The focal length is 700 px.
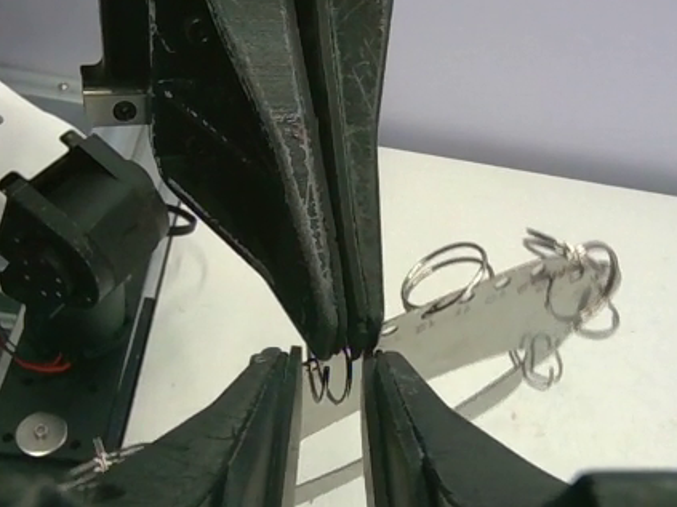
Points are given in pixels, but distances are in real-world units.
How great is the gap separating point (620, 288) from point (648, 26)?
0.234 meters

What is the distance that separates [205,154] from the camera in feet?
0.548

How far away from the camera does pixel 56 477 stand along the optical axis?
0.408 metres

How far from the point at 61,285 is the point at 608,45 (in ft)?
1.684

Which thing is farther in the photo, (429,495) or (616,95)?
(616,95)

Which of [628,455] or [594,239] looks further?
[594,239]

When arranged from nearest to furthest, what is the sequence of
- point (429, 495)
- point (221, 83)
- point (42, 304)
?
point (429, 495) → point (221, 83) → point (42, 304)

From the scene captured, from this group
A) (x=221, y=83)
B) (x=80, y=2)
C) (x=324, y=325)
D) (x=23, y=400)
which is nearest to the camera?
(x=324, y=325)

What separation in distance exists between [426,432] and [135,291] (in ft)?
1.439

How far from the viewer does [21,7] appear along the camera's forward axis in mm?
620

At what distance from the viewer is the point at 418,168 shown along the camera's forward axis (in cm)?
68.3

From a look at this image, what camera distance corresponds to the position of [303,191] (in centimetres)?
13.5

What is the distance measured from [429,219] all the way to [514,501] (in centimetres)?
57.5

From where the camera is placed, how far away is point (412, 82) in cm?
66.4

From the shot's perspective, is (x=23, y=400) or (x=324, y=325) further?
(x=23, y=400)

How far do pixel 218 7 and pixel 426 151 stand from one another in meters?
0.605

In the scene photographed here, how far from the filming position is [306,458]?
453 mm

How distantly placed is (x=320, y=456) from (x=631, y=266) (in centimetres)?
36.4

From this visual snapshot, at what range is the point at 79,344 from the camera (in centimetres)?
44.7

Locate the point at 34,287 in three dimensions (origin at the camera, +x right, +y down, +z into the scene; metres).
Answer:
(-0.172, 0.019, 0.393)

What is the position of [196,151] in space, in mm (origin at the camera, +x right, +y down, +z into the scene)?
(-34, -24, 168)

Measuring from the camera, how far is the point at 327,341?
0.443ft

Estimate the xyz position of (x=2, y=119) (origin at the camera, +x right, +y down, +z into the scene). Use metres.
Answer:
(-0.185, -0.074, 0.385)
